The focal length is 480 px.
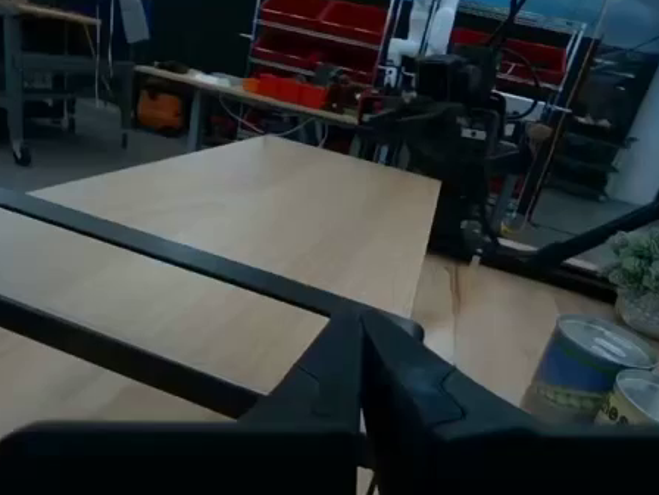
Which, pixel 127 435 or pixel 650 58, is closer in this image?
pixel 127 435

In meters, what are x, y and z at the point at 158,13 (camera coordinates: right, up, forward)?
(-1.399, 1.901, 3.863)

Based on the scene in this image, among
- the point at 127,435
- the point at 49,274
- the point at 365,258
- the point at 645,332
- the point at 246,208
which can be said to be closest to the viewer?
the point at 127,435

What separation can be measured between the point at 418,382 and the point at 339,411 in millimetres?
15

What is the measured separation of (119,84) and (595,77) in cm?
401.5

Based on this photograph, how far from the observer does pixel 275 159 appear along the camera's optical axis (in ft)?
1.331

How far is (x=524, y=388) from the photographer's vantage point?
0.432 m

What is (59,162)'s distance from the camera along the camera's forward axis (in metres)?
3.272

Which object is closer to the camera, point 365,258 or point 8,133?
point 365,258

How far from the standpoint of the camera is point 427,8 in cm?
285.7

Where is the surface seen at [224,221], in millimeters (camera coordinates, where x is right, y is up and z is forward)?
(-55, 13, 248)

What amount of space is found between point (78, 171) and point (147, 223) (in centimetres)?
340.0

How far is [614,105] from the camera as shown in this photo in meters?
4.172

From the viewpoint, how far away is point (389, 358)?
0.263 ft

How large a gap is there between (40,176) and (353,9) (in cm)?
271.2

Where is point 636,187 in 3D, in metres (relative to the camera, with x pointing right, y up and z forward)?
(2.762, 0.535, 4.305)

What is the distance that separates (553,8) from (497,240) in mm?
4257

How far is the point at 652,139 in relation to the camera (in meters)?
4.169

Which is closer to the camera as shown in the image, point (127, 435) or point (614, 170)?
point (127, 435)

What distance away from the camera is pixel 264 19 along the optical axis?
13.152ft

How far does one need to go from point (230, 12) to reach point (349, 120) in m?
1.580

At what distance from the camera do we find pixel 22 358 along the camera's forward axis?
0.327m

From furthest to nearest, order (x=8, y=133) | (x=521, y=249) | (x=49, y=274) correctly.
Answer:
(x=8, y=133) → (x=521, y=249) → (x=49, y=274)
